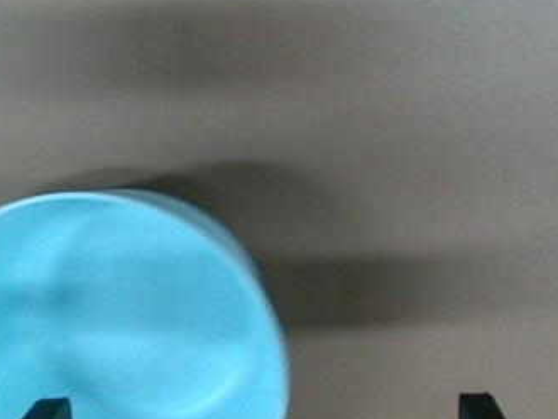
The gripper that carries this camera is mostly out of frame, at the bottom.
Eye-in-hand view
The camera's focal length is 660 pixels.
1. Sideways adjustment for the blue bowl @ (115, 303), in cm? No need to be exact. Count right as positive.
-6
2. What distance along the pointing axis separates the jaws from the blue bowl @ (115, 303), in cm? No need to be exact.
9
